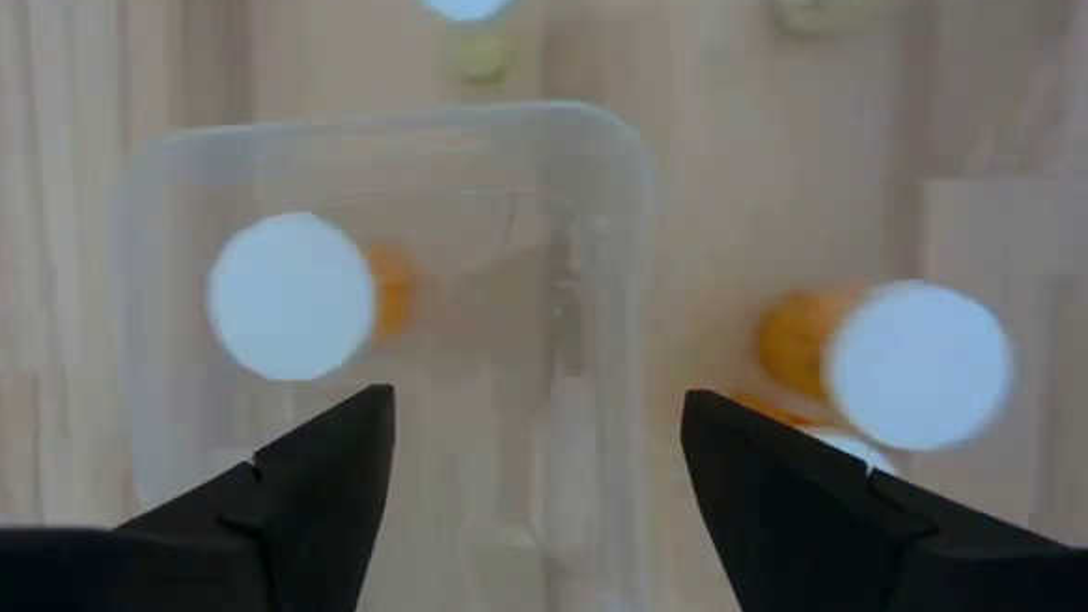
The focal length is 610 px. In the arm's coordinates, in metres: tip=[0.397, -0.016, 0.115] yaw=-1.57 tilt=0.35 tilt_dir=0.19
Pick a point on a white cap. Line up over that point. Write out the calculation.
White cap: at (920, 357)
Spot straight below the gripper: (546, 367)
Error right in the image ≈ 0.100 m
Error up in the image ≈ 0.007 m
Image right, in the arm's axes = (cos(yaw), sin(yaw)) = (cos(-1.57), sin(-1.57)) = (0.001, -1.000)
Image up, in the arm's axes = (-sin(yaw), cos(yaw)) = (1.000, 0.001)
Move = error right × image right + error up × image up = 0.100 × (0.001, -1.000) + 0.007 × (1.000, 0.001) = (0.007, -0.100) m
New position = tip + move = (0.397, -0.016) + (0.007, -0.100) = (0.404, -0.116) m
Distance to move = √(0.007² + (-0.100)²) = 0.100 m
Already lined up (within 0.02 m)? 0.100 ≥ 0.02, so no
